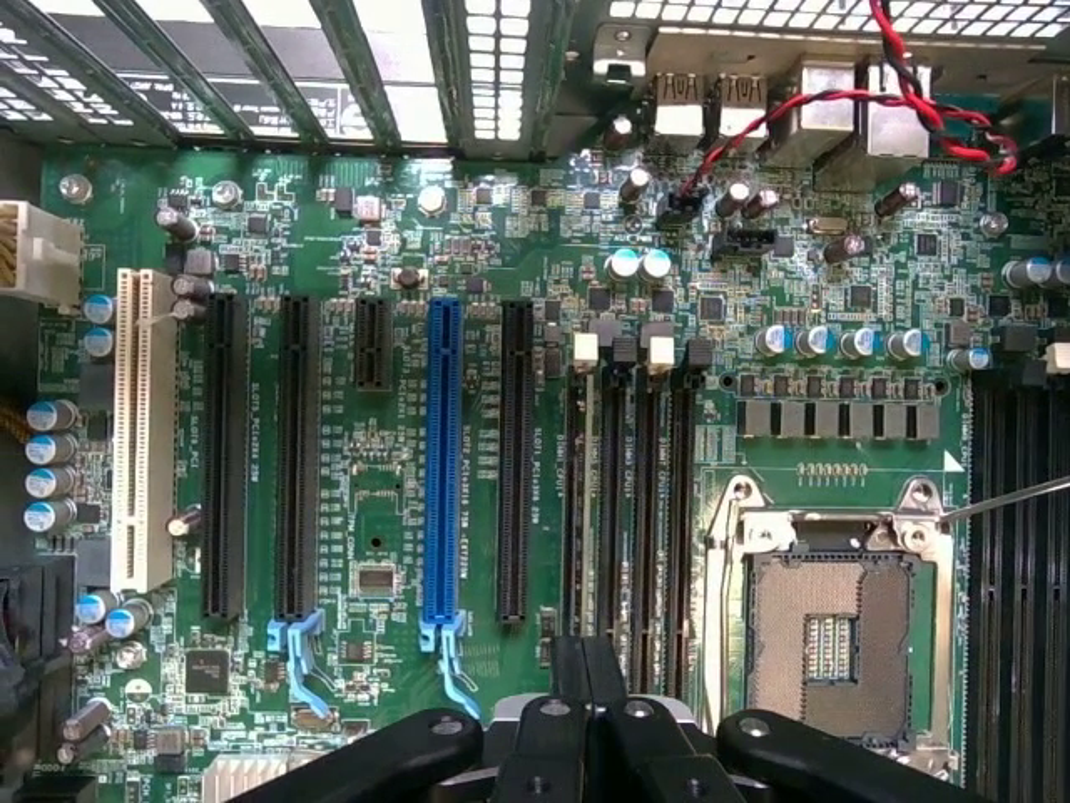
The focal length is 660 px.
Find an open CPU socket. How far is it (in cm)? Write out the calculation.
Pixel: (830, 626)
Opposite edges: (699, 624), (952, 626)
Apparent size = sqrt((952 - 699)**2 + (626 - 624)**2) = 253 px
True size ~ 8.0 cm
Depth = focal length * true size / apparent size = 660 * 8.0 / 253 = 20.9 cm
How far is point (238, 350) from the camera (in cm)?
18.6
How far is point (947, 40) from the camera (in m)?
0.164
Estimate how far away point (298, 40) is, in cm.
18.7
